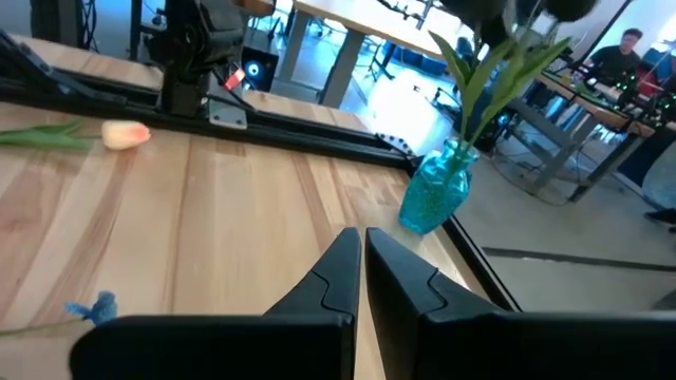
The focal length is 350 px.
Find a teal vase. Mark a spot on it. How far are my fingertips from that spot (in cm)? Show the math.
Where the fingertips would meet: at (369, 245), depth ≈ 10.9 cm
Teal vase: at (435, 191), depth ≈ 42.0 cm
Forward = object depth − fingertip depth = 42.0 − 10.9 = 31.1 cm
Right of the fingertips ≈ 11.0 cm
Down from the fingertips ≈ -1.2 cm
Distance = √(forward² + right² + down²) = √(31.1² + 11.0² + (-1.2)²) = 33.0 cm
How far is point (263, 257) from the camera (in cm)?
34.3
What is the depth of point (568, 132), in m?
2.839
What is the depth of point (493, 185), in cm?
284.3
